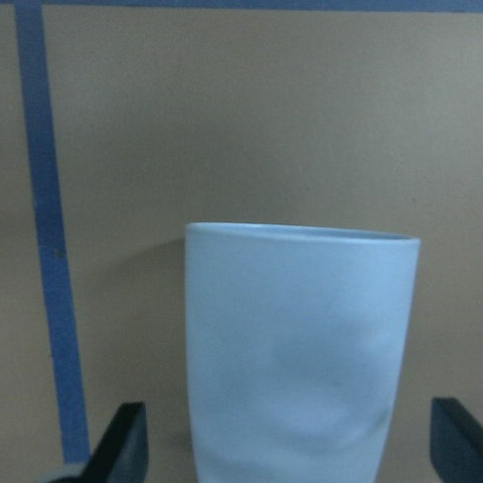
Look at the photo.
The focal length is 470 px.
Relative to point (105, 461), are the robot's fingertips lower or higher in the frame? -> Higher
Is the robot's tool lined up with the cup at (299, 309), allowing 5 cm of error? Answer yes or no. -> Yes
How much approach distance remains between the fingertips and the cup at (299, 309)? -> Approx. 15 mm
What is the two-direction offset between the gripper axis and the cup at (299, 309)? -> 6 mm right, then 33 mm up
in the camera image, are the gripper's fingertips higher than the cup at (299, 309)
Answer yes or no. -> No
